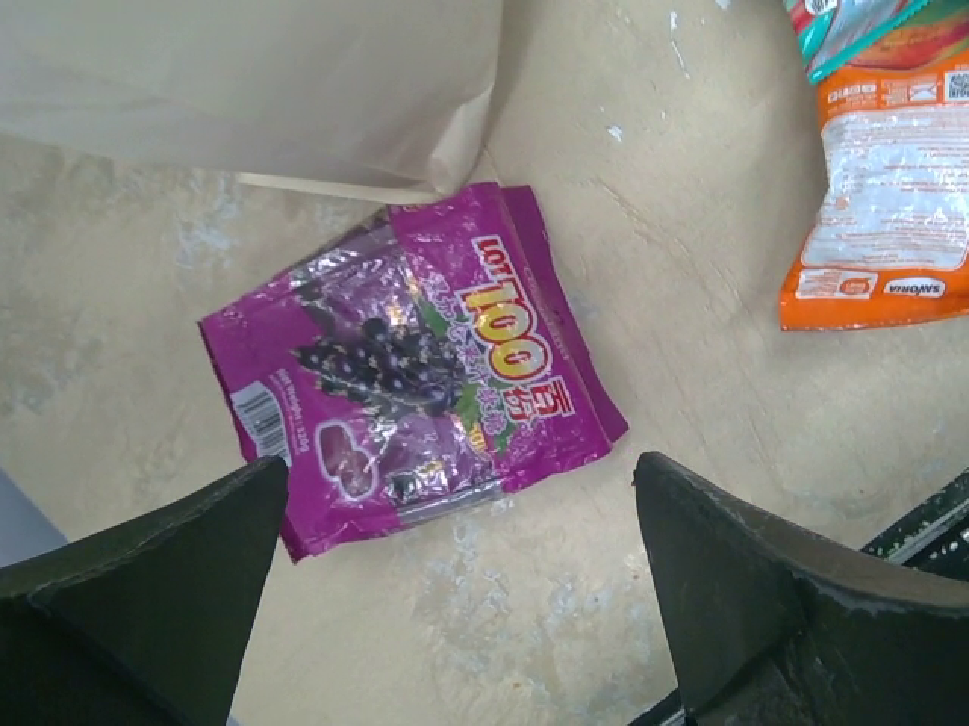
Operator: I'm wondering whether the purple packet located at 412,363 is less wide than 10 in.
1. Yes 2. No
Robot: 1. Yes
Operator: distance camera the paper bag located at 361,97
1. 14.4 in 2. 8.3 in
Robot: 2. 8.3 in
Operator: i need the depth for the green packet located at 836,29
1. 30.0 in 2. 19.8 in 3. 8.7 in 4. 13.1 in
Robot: 3. 8.7 in
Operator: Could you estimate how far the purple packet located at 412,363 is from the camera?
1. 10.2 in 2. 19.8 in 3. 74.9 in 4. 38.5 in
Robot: 1. 10.2 in
